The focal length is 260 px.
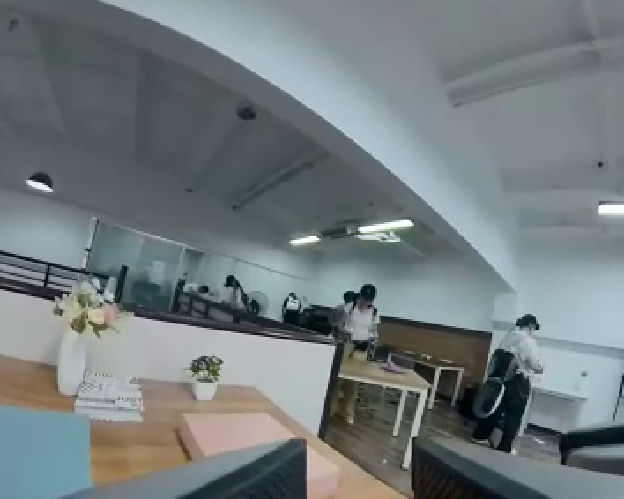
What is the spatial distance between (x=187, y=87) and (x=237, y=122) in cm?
81.3

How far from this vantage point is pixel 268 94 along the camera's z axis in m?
1.357

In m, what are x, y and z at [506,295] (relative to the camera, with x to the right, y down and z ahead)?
(3.058, 0.617, 3.458)

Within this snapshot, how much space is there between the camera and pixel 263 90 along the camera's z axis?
1341 mm

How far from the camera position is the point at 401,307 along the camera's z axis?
5027 millimetres

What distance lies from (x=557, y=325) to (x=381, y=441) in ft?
10.208

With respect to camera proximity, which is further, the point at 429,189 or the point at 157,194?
the point at 157,194

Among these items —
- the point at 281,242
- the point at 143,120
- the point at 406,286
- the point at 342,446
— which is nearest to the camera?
the point at 342,446

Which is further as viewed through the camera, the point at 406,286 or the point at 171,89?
the point at 406,286

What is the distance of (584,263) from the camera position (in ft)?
9.001

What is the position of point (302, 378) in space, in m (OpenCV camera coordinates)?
(-0.062, 0.625, 1.201)

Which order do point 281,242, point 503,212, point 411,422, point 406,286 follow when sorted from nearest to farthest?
point 411,422 → point 503,212 → point 406,286 → point 281,242

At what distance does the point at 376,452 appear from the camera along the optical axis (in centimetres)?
185.3

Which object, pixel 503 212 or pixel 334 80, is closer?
pixel 334 80

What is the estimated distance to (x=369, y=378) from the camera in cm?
184.6

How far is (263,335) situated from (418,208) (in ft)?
5.323

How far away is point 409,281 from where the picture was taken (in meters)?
5.125

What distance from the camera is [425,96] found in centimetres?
209.9

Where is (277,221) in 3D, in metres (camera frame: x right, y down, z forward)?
(-0.789, -0.653, 6.234)

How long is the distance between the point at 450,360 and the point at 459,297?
3.831 feet

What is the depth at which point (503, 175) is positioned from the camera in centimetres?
299.2

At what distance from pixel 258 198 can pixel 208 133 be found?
1.885 meters

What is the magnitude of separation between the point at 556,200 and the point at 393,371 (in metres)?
3.212
